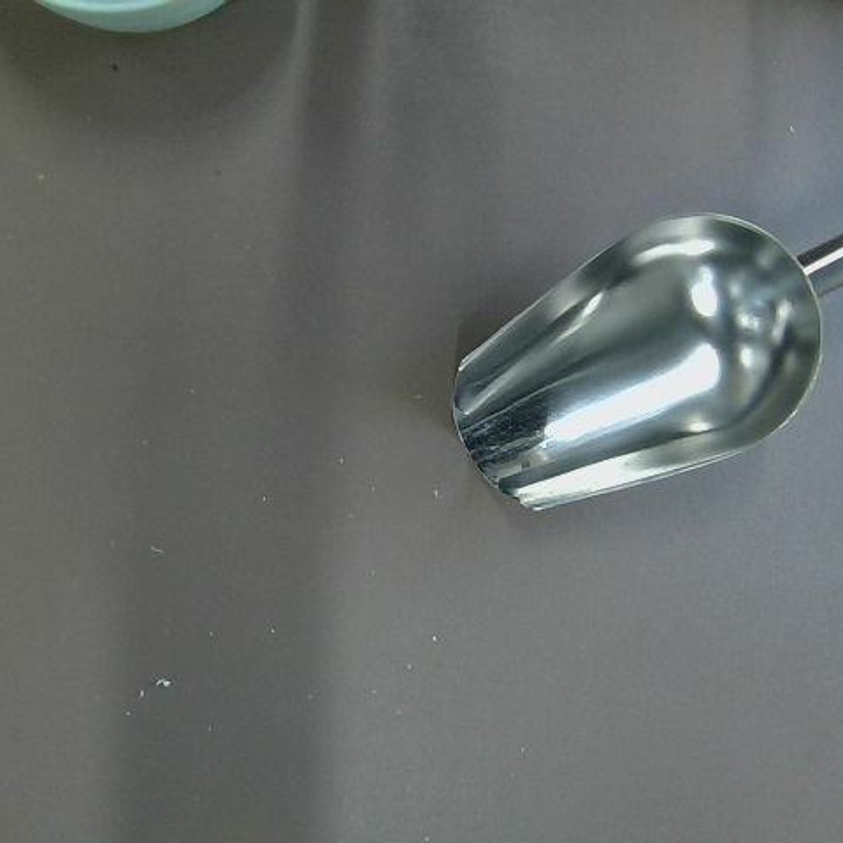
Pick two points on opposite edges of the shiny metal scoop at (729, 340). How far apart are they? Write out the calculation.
Actual size ≈ 9.3 cm
Edge pixels: (694, 217), (758, 440)
Size in the image = √((758 - 694)² + (440 - 217)²) = 232 px
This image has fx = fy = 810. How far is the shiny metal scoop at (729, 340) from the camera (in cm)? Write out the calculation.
Distance = focal length × actual size / size in the image = 810 × 9.3 / 232 = 32.5 cm
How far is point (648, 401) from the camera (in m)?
0.334
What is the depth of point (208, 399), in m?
0.356
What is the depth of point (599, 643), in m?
0.355
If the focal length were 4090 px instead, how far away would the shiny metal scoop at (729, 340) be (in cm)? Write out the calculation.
Distance = focal length × actual size / size in the image = 4090 × 9.3 / 232 = 164.0 cm
